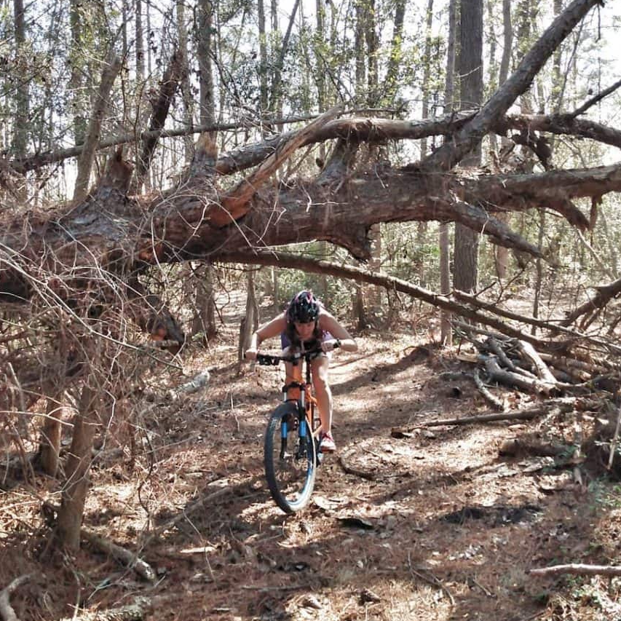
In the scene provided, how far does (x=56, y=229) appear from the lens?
15.1 feet

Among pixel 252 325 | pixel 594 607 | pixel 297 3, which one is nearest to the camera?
pixel 594 607

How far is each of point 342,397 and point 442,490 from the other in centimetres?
341

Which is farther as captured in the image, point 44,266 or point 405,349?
point 405,349

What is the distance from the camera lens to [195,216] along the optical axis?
4901mm

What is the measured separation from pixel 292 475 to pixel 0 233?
3053 millimetres

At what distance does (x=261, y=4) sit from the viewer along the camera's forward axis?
15.7 meters

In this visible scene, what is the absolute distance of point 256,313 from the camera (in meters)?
11.2

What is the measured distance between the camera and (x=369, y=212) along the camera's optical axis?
5.48 m

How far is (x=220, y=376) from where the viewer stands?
1051 centimetres

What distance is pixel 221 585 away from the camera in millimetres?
4653

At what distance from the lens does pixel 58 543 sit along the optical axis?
15.6 ft

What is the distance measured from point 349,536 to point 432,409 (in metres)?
3.53

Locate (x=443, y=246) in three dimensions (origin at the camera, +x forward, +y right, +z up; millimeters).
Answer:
(11268, 2189, 1055)

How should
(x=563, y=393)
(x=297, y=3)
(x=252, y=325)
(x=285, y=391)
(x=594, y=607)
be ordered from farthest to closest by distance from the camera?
(x=297, y=3), (x=252, y=325), (x=563, y=393), (x=285, y=391), (x=594, y=607)

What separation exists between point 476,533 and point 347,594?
1.33m

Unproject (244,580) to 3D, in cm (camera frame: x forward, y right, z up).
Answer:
(471, -45, -184)

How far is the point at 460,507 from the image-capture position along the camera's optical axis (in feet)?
19.2

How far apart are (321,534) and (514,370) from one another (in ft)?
15.3

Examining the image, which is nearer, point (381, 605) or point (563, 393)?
point (381, 605)

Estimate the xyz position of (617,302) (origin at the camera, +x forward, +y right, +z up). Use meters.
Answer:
(12.52, 5.58, 0.15)

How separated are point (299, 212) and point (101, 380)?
202 cm
